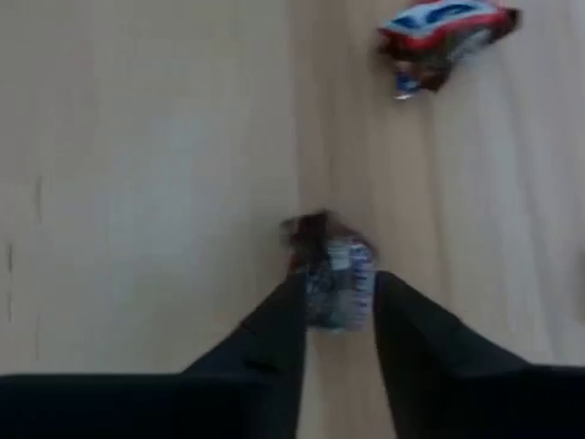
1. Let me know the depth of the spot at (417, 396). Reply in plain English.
The camera is 7.1 cm from the spot at (417, 396).
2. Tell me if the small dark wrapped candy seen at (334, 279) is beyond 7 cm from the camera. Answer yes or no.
yes
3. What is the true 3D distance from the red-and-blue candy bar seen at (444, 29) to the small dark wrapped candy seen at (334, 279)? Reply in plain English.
~8.9 cm
